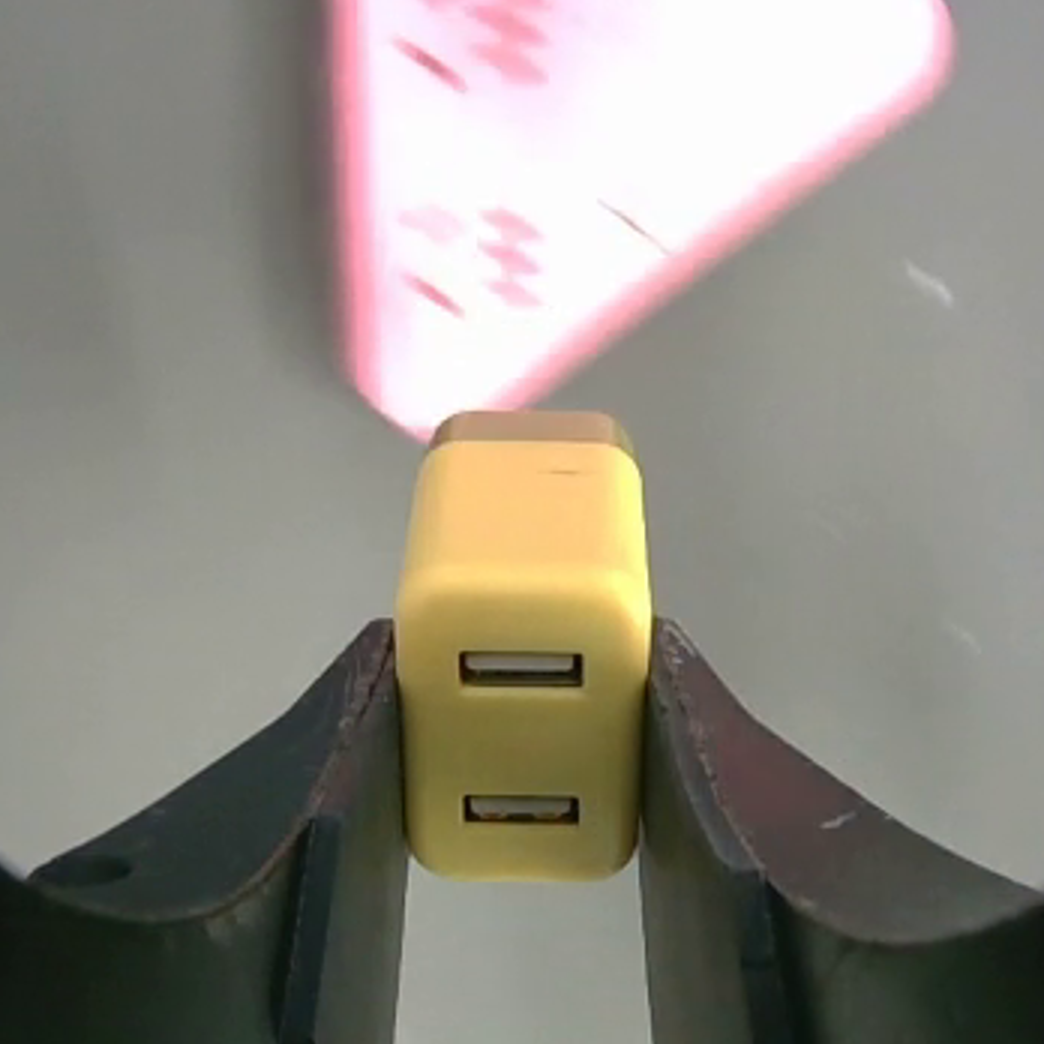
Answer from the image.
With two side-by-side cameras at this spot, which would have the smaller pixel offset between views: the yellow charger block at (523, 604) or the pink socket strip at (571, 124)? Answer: the pink socket strip
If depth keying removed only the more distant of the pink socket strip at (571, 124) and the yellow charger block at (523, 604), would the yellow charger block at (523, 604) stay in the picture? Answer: yes
